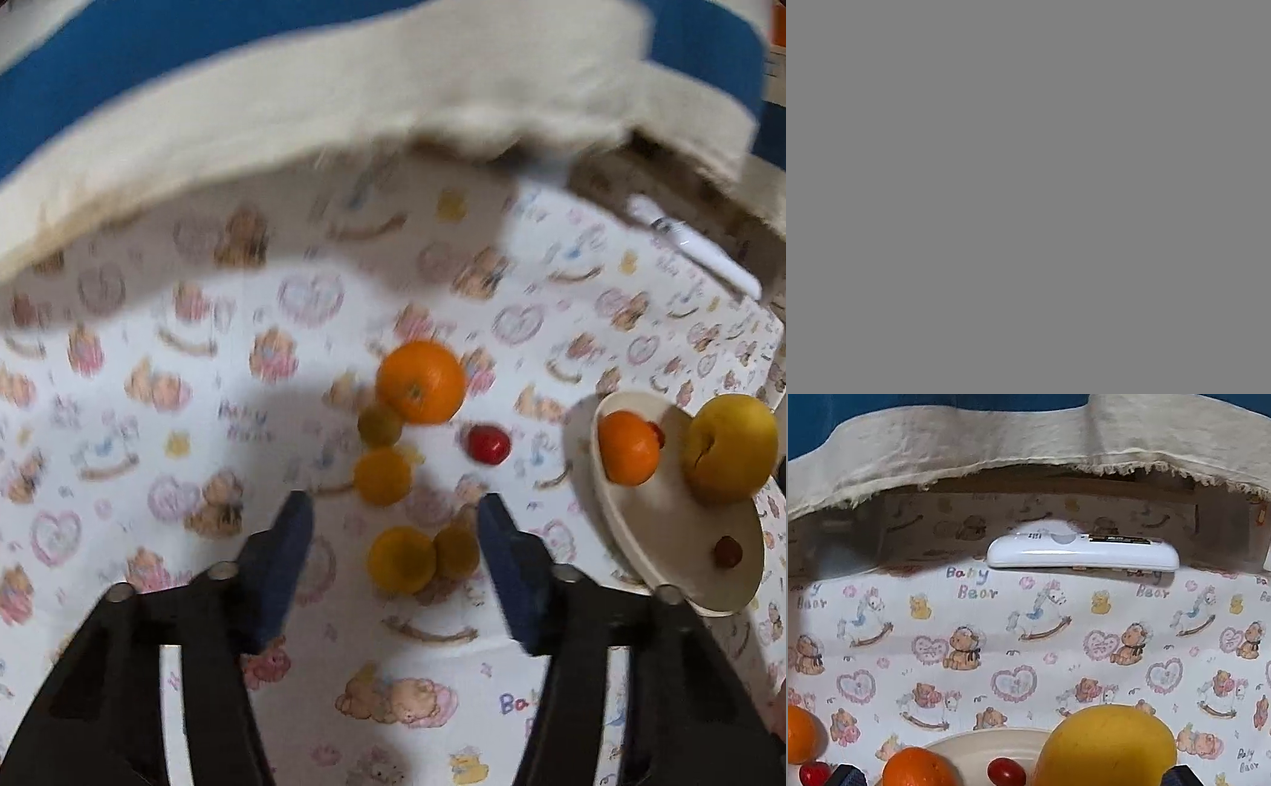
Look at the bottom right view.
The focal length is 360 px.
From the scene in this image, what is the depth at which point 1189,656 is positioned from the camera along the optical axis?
28.5 cm

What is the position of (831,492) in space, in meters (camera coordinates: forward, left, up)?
(0.193, 0.121, 0.067)

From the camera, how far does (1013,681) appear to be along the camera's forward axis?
27.1 cm

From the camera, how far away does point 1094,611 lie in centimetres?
26.2

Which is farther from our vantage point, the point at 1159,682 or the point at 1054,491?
the point at 1054,491

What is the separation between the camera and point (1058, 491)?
379 millimetres

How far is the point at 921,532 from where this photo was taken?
34.1cm

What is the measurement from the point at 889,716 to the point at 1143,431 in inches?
11.19

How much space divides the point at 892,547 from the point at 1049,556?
16.2cm

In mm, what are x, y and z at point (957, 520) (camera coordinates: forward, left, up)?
(350, 72, 72)

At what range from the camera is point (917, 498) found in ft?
1.17

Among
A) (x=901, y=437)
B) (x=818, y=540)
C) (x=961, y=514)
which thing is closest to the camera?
(x=901, y=437)

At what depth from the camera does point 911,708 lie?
0.879 ft

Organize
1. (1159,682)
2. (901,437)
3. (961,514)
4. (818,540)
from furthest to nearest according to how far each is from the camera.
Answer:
1. (961,514)
2. (1159,682)
3. (818,540)
4. (901,437)

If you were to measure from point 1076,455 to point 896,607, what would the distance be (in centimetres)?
18.2

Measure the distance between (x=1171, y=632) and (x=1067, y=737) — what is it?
6.10 inches

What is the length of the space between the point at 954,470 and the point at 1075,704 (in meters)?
0.20

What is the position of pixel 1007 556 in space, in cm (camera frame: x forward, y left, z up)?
(24.9, 1.5, 2.4)

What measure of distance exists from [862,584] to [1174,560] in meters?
0.23

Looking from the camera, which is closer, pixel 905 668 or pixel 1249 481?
pixel 1249 481

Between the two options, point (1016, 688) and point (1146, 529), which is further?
point (1146, 529)

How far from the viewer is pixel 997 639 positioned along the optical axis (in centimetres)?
26.1

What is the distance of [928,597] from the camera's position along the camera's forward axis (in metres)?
0.25
